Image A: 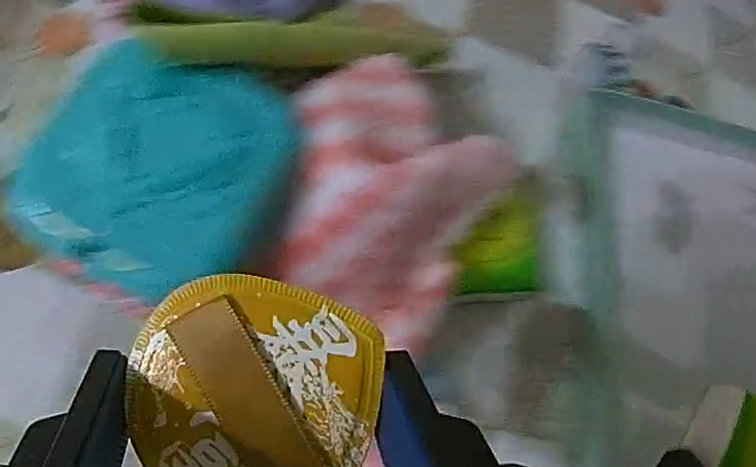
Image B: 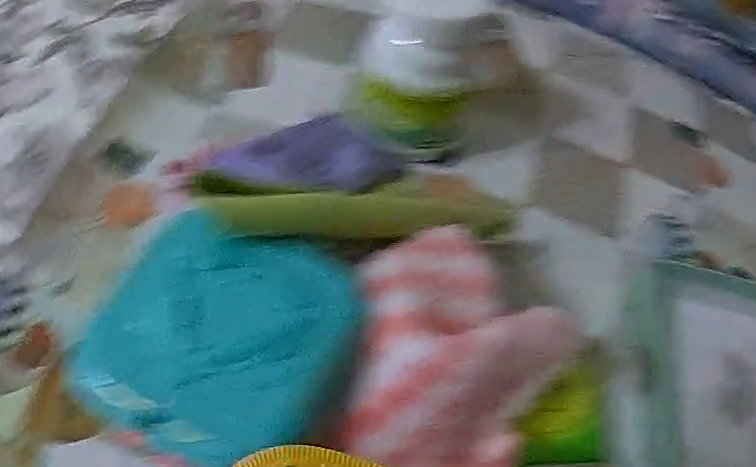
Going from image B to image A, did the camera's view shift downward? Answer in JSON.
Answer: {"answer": "yes"}
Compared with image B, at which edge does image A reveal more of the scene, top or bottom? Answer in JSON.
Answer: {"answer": "bottom"}
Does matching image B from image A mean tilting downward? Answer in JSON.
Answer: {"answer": "no"}
